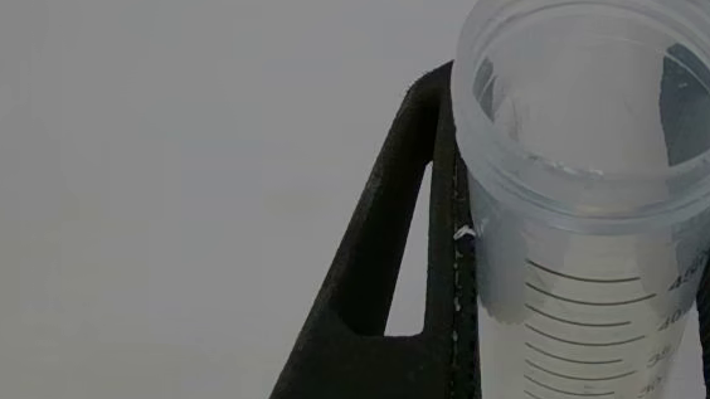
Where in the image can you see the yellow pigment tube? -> no yellow pigment tube in this image
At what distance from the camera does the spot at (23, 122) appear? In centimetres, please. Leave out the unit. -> 24.0
